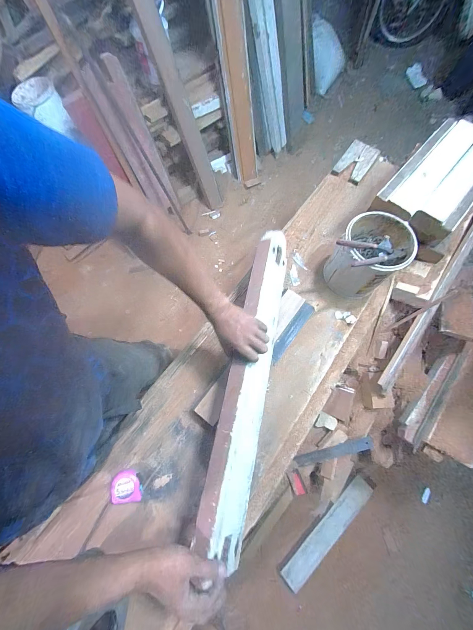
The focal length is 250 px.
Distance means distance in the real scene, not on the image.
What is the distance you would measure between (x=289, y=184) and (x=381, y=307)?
48.63 inches

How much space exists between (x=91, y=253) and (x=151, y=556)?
5.108 ft

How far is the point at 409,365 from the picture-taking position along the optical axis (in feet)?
2.865

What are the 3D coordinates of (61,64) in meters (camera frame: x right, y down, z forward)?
(-1.013, -1.453, 1.423)

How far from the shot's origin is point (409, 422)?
0.794 metres

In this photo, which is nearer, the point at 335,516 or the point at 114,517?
the point at 114,517

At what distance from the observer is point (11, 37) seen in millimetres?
1396

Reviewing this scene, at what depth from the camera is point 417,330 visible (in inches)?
31.43

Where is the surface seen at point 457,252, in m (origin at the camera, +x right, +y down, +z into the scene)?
(0.786, -0.223, 0.872)

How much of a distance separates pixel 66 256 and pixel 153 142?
32.80 inches

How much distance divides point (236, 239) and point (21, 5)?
1.617m

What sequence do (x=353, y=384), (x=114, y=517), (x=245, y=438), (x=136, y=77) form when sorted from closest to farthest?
(x=245, y=438) → (x=114, y=517) → (x=353, y=384) → (x=136, y=77)

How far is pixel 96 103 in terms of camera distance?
1.109 m

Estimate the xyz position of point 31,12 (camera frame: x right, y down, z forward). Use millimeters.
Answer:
(-1077, -1588, 1290)

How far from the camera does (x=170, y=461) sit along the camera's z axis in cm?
62.2

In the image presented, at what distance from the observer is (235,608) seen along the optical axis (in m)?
1.146

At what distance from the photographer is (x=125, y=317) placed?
1.432m

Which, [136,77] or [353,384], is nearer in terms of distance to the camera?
[353,384]

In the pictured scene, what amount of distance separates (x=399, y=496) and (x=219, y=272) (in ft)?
5.225

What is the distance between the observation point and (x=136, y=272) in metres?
1.533

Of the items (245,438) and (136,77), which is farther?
(136,77)

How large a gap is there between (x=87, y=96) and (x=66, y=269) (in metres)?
0.886

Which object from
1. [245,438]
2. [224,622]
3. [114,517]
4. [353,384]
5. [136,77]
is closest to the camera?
[245,438]
